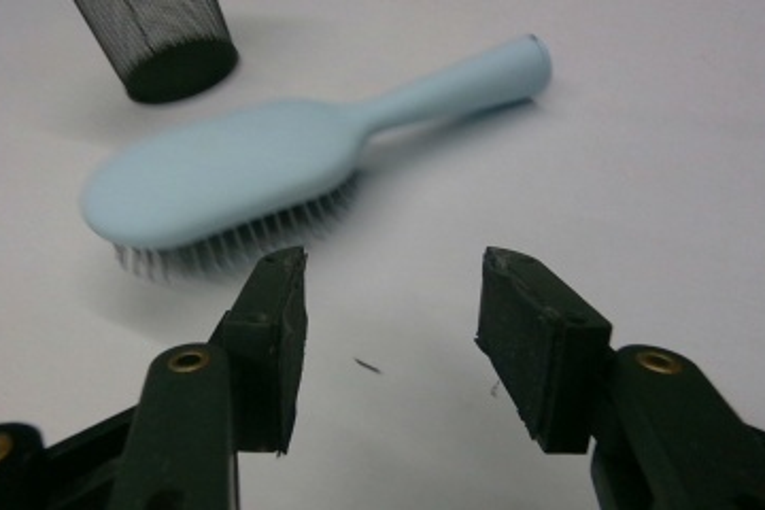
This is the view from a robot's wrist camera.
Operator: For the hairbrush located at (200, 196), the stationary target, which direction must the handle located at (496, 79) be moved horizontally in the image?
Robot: left
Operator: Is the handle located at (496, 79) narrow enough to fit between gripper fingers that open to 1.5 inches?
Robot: yes
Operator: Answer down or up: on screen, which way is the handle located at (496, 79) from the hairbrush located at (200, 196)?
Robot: up
